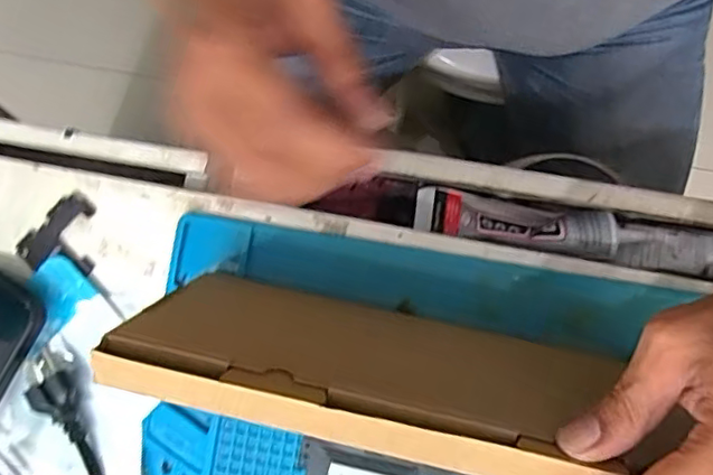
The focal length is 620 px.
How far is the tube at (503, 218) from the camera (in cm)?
45.5
